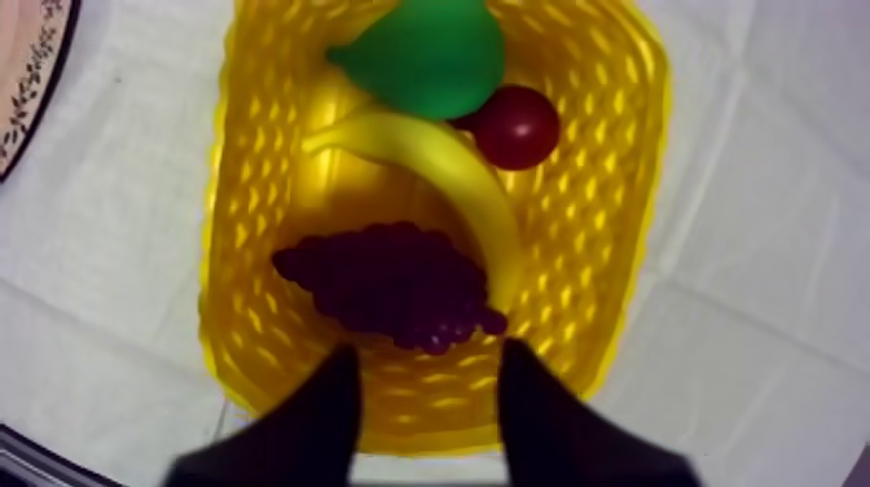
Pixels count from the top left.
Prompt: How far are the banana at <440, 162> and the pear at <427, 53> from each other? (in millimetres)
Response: 56 millimetres

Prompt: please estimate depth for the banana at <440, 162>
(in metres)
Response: 0.25 metres

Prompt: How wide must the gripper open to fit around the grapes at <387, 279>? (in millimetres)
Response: 60 millimetres

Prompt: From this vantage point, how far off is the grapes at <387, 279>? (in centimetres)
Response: 24 centimetres

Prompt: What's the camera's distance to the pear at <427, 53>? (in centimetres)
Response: 21 centimetres

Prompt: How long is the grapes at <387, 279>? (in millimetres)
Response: 120 millimetres

